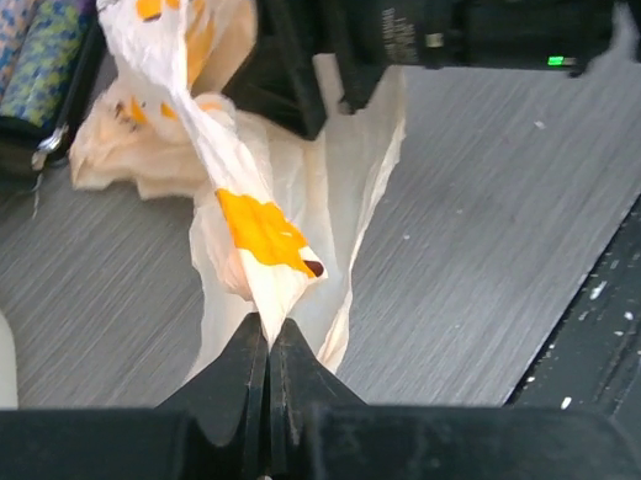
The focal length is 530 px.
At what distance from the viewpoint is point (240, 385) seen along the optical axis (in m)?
0.089

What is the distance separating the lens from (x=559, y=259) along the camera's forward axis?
432 millimetres

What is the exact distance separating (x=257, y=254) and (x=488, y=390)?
31.0 cm

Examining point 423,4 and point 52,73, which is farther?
point 52,73

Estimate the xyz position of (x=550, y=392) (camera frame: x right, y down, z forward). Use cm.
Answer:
(16.6, 11.1, 39.6)

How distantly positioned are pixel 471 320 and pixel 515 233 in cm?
8.2

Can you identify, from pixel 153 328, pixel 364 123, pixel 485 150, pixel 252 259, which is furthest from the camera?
pixel 485 150

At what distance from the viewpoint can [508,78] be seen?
0.483 m

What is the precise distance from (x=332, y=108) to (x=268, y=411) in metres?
0.266

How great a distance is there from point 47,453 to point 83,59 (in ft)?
1.484

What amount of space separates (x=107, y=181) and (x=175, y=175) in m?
0.063

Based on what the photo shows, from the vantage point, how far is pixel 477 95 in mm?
475

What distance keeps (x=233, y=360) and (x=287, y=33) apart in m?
0.197

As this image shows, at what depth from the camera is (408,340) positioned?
0.399m

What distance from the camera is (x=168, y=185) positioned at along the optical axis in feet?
1.321

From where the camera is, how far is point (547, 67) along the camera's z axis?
249 mm

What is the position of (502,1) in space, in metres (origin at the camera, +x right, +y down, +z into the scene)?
(0.073, -0.096, 0.225)

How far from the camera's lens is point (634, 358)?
0.411 meters

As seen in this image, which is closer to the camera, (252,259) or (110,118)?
(252,259)

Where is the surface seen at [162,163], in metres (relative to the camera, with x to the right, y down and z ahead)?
(-0.117, -0.057, 0.386)

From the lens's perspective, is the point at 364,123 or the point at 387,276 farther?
the point at 387,276

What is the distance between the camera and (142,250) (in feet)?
1.313

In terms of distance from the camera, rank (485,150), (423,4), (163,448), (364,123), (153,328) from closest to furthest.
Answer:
1. (163,448)
2. (423,4)
3. (364,123)
4. (153,328)
5. (485,150)
